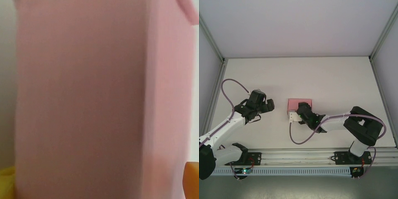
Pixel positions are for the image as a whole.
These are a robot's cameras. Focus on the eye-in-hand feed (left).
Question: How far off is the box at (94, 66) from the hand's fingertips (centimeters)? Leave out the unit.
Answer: 5.4

